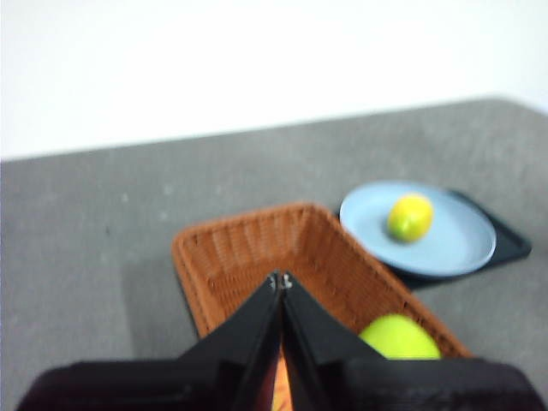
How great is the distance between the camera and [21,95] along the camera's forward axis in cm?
63.5

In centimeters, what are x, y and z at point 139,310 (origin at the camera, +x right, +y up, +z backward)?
(-15.1, -11.2, -41.8)

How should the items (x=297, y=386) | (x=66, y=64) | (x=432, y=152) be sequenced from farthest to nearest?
1. (x=432, y=152)
2. (x=66, y=64)
3. (x=297, y=386)

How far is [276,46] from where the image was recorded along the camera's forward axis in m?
0.759

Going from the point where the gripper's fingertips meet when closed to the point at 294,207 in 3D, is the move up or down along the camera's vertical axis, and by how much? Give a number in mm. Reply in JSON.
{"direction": "up", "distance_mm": 28}

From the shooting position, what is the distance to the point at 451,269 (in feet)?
1.592

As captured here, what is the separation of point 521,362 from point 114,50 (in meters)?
0.714

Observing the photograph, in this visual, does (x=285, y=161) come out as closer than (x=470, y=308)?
No

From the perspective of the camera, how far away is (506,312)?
439mm

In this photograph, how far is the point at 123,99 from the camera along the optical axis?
70.2 cm

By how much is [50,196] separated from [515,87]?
113.5cm

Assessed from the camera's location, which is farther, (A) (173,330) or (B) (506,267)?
(B) (506,267)

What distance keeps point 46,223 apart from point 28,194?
0.094 m

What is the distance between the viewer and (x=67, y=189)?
0.612 metres

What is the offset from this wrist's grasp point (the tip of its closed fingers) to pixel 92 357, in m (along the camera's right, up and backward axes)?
(-0.179, -0.114, -0.246)

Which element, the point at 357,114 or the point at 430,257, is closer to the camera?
the point at 430,257

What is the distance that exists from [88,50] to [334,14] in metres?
0.455

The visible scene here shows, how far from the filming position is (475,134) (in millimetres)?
853

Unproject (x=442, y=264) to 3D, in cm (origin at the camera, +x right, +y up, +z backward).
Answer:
(20.4, -7.4, -49.4)

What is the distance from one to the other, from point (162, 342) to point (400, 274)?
28.6 centimetres

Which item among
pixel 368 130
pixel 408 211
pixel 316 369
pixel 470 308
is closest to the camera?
pixel 316 369

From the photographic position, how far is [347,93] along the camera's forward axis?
0.879 m

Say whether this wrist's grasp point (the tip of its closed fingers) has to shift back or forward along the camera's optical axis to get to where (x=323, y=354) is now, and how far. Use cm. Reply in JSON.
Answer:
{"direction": "back", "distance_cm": 4.4}

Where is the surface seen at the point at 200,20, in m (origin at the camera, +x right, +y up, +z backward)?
(-0.139, 0.325, -0.682)

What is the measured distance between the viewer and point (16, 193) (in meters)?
0.597

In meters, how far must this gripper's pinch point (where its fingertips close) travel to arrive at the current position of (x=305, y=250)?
0.376

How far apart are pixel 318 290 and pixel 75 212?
368 millimetres
